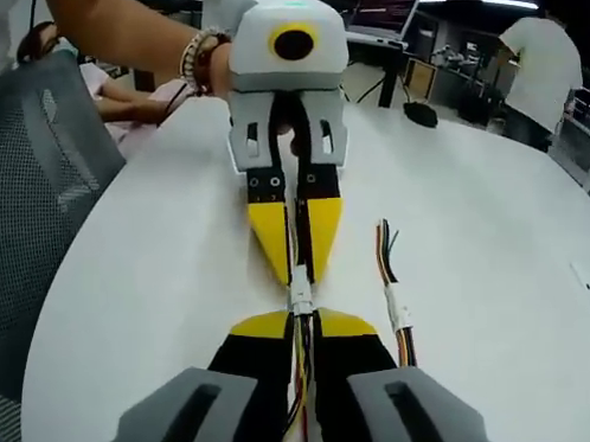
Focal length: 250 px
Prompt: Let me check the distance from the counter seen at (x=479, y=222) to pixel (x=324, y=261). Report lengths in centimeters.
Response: about 21.0 cm

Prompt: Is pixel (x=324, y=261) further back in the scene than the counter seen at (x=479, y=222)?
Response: nope

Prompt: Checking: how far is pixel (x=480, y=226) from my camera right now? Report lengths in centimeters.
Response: about 22.1 cm

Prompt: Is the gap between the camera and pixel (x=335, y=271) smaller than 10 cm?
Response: nope

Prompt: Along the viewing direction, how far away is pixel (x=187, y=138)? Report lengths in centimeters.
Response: about 30.3 cm

